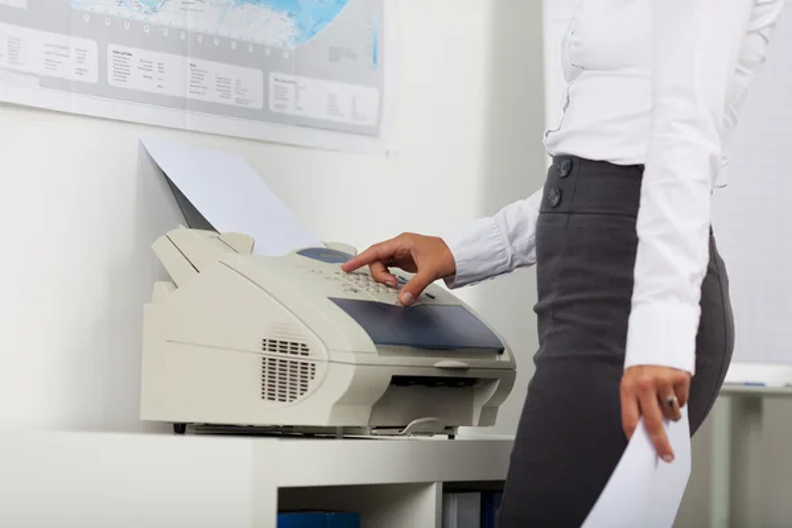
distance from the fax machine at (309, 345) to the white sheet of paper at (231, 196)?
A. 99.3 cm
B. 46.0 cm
B
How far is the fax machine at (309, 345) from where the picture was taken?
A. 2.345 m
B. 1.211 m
A
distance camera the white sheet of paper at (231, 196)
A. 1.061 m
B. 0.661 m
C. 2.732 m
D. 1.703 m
C
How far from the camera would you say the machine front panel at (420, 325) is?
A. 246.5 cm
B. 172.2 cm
A
